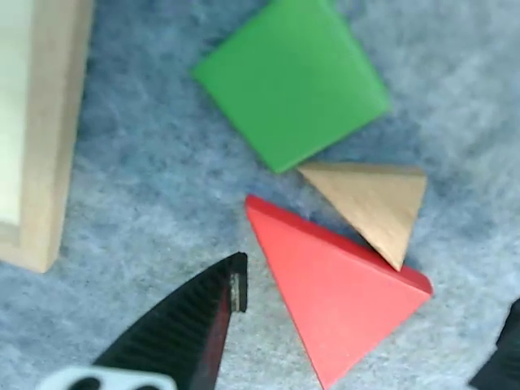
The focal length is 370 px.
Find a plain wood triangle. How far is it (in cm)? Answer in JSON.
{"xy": [370, 199], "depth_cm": 10.3}
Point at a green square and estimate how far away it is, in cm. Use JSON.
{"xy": [292, 80], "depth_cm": 8.7}
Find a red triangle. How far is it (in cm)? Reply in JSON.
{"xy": [342, 297], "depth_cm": 12.2}
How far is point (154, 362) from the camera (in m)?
0.079
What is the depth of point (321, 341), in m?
0.135
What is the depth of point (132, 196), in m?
0.118
